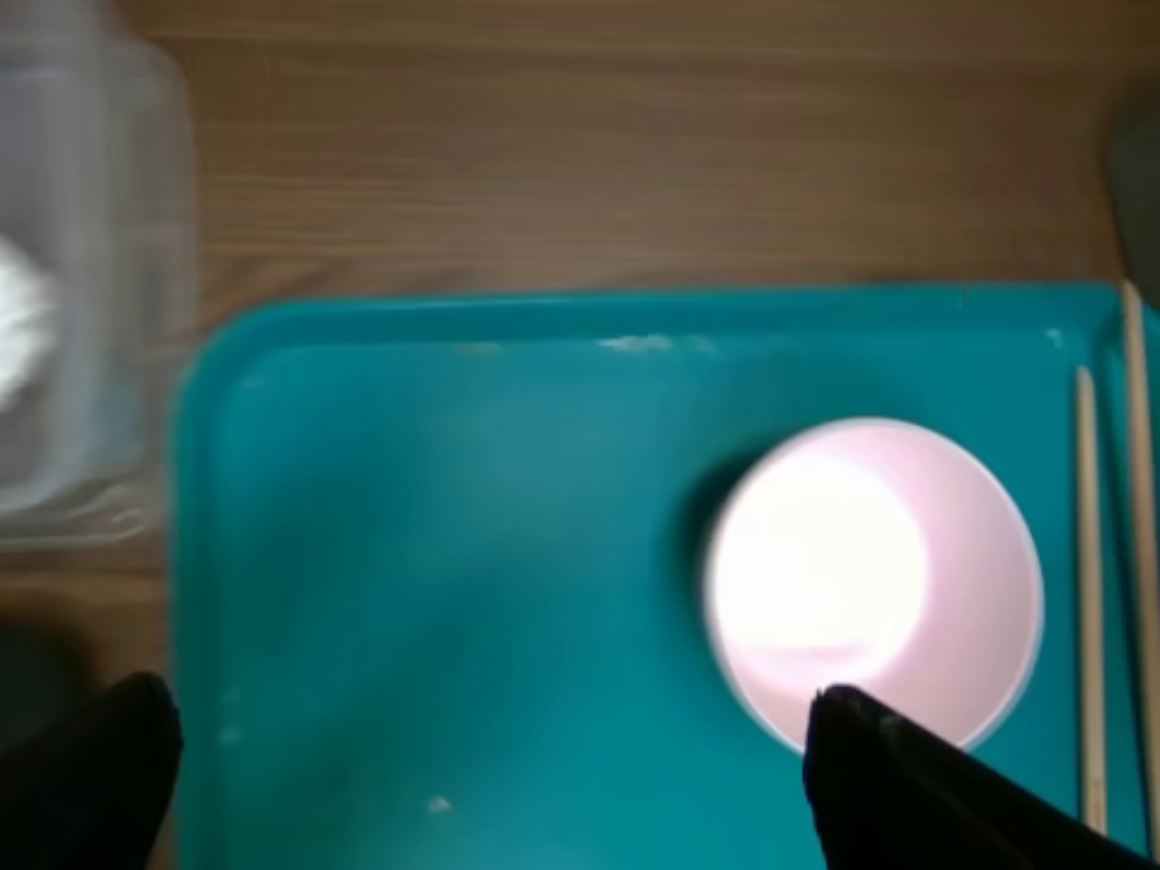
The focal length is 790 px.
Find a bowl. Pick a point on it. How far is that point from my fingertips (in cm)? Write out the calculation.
Where the fingertips would meet: pixel (489, 716), depth ≈ 9.5 cm
Bowl: pixel (871, 583), depth ≈ 31.8 cm
Forward = object depth − fingertip depth = 31.8 − 9.5 = 22.3 cm
Right of the fingertips ≈ 15.3 cm
Down from the fingertips ≈ 2.5 cm
Straight-line distance = √(forward² + right² + down²) = √(22.3² + 15.3² + 2.5²) = 27.2 cm
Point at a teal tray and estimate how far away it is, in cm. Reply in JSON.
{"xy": [462, 460], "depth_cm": 30.7}
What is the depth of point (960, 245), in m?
0.340
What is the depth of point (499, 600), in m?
0.304
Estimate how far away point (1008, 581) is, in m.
0.309
